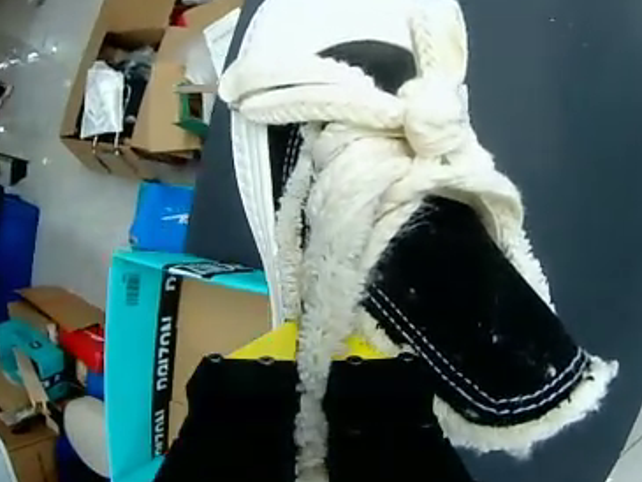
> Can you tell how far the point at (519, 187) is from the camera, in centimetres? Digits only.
40.0
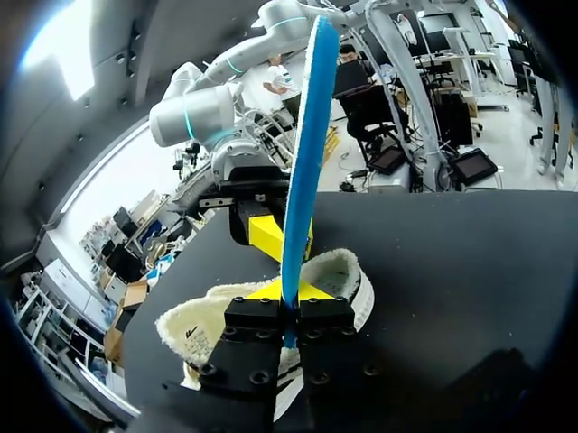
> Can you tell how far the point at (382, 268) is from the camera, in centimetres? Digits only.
18.5
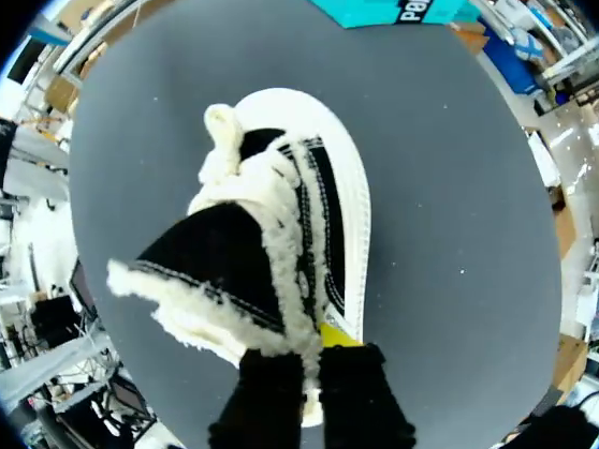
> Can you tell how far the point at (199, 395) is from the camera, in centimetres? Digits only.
19.2
